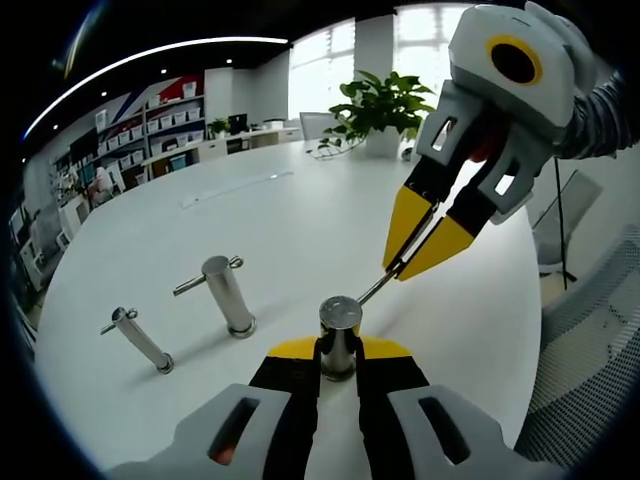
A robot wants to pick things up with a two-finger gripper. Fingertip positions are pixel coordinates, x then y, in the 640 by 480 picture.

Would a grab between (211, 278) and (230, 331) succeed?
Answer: Yes

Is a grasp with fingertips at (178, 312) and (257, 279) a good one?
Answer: Yes

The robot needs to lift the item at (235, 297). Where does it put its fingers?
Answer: [[173, 329], [263, 274]]

